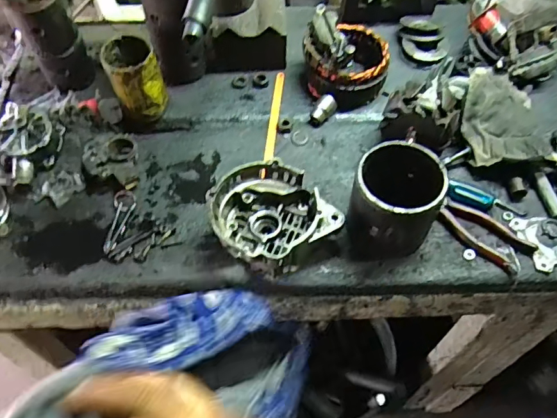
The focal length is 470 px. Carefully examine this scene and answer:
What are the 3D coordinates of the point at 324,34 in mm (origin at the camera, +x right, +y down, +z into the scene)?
(69, -262, 707)

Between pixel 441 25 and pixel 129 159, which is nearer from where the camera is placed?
pixel 129 159

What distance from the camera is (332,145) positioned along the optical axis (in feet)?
2.399

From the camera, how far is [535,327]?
0.733m

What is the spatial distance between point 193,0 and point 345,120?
0.318 metres

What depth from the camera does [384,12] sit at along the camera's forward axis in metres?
0.854

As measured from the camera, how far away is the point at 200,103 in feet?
2.558

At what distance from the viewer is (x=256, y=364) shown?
37.8cm

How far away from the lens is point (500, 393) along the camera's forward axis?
1255 mm

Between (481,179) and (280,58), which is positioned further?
(280,58)

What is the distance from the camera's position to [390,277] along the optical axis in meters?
0.617

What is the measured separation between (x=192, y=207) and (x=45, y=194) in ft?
0.712

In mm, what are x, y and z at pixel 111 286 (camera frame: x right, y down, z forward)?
(-218, 101, 612)

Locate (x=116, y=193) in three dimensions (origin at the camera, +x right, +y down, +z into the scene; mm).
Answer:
(-237, -22, 688)

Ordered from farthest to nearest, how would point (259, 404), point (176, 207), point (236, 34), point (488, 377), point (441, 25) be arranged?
point (488, 377)
point (441, 25)
point (236, 34)
point (176, 207)
point (259, 404)

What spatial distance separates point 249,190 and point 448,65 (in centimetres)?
39.0

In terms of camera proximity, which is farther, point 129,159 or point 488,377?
point 488,377

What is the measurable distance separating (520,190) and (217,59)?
517 mm

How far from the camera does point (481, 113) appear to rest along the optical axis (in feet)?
2.265

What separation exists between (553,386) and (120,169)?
1197 mm

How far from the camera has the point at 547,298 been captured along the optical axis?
0.647m

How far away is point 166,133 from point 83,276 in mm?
263

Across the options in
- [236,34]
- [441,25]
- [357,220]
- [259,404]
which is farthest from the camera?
[441,25]
